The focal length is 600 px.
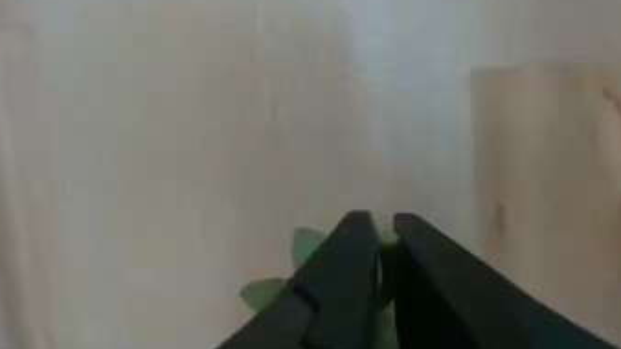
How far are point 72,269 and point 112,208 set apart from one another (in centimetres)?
1.6

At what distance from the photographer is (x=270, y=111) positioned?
0.12 metres

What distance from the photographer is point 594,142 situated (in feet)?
0.41

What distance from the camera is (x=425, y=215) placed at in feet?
0.42

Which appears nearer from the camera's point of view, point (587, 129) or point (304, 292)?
point (304, 292)

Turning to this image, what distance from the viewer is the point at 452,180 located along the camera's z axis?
0.13 meters

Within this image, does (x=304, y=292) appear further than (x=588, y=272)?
No

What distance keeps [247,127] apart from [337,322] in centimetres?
6.5

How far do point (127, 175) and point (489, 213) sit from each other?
0.08 meters

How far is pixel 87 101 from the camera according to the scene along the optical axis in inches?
4.84

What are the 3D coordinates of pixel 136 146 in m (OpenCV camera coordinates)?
(-0.036, -0.006, 0.125)

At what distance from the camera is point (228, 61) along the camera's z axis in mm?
122

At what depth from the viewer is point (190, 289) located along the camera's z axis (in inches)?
5.11

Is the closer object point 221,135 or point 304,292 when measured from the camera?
point 304,292

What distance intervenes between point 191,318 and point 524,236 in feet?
0.24

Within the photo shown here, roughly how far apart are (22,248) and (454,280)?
9.4 centimetres

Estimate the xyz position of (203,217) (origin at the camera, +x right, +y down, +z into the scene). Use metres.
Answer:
(-0.023, 0.009, 0.127)

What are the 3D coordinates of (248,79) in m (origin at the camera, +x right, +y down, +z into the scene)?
(-0.013, -0.020, 0.123)

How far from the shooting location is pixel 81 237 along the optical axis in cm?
12.7

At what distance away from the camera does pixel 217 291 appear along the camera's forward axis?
13.0 centimetres

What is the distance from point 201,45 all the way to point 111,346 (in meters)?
0.07
